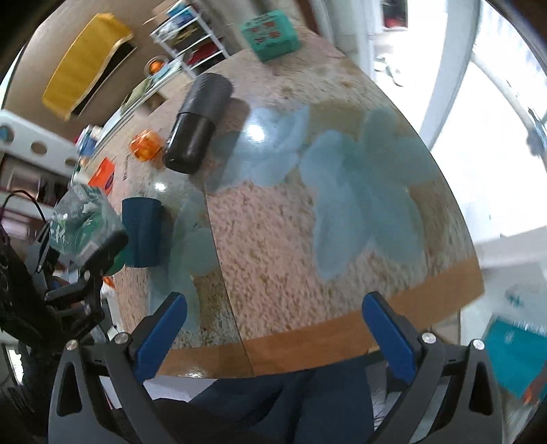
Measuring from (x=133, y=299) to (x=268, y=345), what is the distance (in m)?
0.308

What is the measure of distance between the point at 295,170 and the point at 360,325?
0.702 feet

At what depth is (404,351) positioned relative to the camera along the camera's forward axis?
0.062m

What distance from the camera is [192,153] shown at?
0.289 metres

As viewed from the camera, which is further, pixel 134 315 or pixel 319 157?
pixel 134 315

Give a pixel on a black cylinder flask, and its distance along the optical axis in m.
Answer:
(197, 123), 0.280 m

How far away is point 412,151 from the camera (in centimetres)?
22.1

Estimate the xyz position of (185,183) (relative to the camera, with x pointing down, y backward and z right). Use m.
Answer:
(-0.087, -0.340, -0.159)

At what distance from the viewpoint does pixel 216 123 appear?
30.8 cm

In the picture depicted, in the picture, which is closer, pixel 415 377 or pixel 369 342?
pixel 415 377

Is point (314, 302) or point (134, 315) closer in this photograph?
point (314, 302)

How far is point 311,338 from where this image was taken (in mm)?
230

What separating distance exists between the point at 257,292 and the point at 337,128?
0.250 metres

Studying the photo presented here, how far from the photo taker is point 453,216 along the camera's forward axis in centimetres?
19.2

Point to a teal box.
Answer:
(272, 34)

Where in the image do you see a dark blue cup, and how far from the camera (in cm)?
[142, 236], 29.6 cm

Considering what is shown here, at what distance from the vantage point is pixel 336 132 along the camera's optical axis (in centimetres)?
26.1

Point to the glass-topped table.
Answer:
(308, 239)

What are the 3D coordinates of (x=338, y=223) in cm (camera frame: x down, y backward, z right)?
(-1.2, -24.3, 7.4)

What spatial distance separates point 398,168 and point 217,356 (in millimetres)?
366

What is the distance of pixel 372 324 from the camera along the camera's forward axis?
93 millimetres
